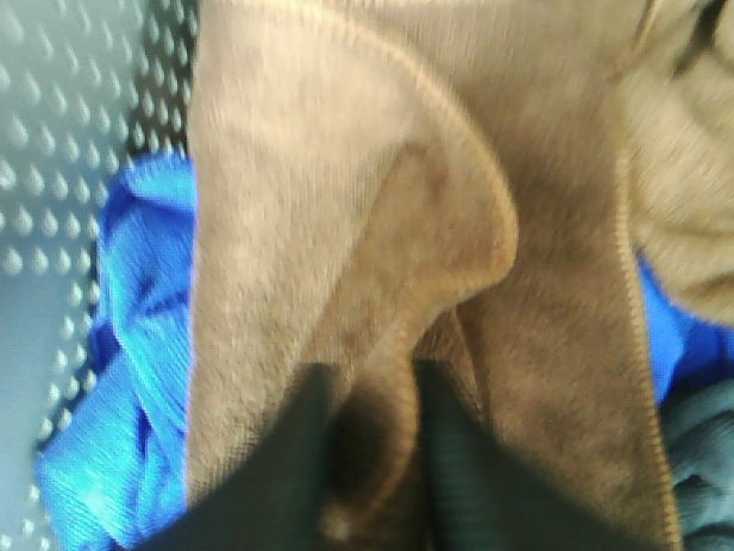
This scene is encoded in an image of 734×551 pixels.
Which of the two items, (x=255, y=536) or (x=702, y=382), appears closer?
(x=255, y=536)

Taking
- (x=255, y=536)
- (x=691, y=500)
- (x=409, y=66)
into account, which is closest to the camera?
(x=255, y=536)

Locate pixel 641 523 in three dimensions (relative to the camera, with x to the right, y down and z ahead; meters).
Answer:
(0.076, 0.068, 0.166)

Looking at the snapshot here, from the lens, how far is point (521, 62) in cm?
16.2

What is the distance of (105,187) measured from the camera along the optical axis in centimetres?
17.4

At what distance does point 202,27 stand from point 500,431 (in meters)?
0.133

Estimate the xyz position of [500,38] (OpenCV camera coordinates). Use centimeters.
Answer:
(3.6, -6.5, 15.9)

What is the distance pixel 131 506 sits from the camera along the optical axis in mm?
179

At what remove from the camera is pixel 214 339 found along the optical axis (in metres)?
0.149

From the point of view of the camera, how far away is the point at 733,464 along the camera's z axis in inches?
6.83

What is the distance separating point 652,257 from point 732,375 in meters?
0.049

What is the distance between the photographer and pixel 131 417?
0.178 m

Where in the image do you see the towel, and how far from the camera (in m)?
(347, 169), 0.160 m

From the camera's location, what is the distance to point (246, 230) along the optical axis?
0.491ft

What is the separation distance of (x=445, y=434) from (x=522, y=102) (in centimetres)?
11.0

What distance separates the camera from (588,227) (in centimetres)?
17.0

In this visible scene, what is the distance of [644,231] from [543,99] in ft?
0.157

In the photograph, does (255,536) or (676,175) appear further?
(676,175)
